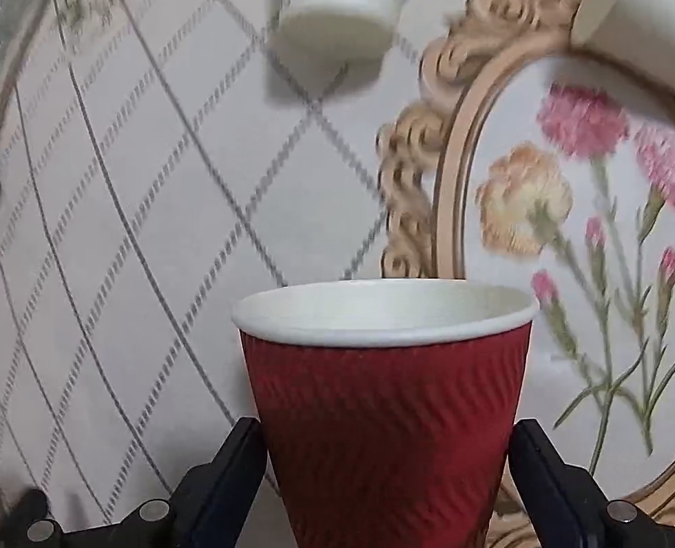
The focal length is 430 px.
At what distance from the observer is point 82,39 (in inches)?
10.16

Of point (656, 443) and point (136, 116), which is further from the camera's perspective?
point (136, 116)

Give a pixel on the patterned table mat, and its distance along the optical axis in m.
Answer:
(129, 233), 0.218 m

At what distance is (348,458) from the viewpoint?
3.23 inches

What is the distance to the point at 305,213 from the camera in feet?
0.653

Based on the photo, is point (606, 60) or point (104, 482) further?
point (104, 482)

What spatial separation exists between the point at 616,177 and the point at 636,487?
0.512ft

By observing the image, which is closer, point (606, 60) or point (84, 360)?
point (606, 60)

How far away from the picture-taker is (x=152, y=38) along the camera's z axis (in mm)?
239

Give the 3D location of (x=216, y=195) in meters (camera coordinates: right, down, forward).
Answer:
(-0.062, -0.040, 0.210)

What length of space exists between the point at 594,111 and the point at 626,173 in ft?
0.121

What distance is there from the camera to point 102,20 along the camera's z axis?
0.256m

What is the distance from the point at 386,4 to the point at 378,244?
0.376ft

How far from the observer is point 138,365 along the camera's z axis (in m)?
0.207

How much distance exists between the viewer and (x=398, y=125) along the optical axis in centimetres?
19.7

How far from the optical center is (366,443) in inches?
3.15

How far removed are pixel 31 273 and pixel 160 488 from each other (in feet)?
0.541

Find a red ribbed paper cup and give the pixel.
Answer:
(383, 454)

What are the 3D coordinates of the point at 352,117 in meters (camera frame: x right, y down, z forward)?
(0.006, -0.078, 0.202)
